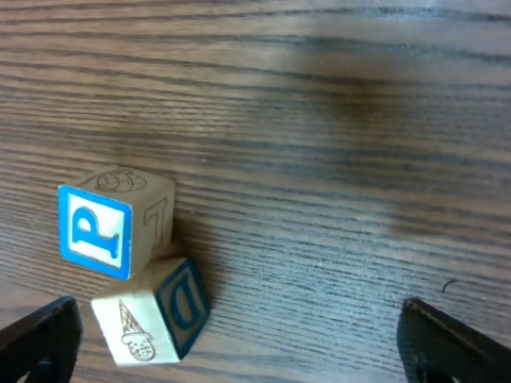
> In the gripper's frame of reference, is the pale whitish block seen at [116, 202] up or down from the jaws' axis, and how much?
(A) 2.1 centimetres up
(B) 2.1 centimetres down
A
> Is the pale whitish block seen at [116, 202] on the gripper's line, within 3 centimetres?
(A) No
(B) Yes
A
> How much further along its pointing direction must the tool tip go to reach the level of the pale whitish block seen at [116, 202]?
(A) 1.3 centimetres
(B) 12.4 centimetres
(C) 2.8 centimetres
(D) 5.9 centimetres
C
